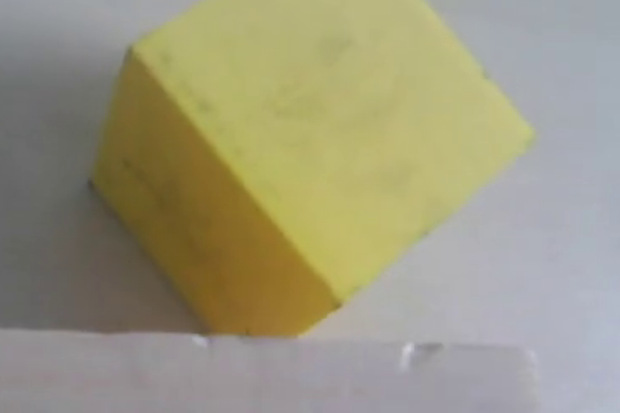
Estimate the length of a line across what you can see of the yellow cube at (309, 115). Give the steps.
Real size ≈ 6.9 cm
Opposite edges: (147, 248), (434, 13)
Apparent size = √((434 - 147)² + (248 - 13)²) = 371 px
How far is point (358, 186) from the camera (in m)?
0.127
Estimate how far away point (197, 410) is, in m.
0.102
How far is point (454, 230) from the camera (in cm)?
19.6
